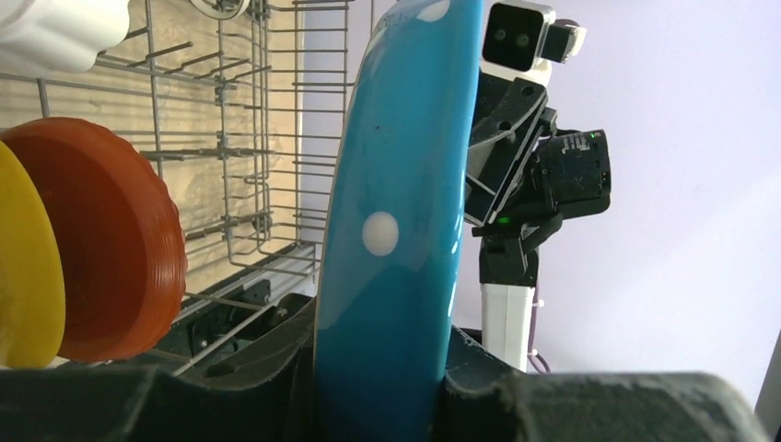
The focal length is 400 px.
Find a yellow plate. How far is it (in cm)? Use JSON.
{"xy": [30, 267], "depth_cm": 20.5}
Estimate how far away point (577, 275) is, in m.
0.781
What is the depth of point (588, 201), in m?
0.337
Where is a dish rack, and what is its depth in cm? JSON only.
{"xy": [202, 89], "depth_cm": 51.4}
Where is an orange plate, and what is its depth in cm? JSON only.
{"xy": [112, 212], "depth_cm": 24.1}
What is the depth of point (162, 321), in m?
0.260
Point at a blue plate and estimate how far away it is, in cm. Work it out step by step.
Location: (391, 252)
Opposite edges: (329, 211), (462, 227)
Span in pixels = √((462 − 329)² + (227 − 211)²) = 134 px
Physical span ≈ 2.8 cm
Depth = focal length × physical span / span in pixels = 400 × 2.8 / 134 = 8.4 cm
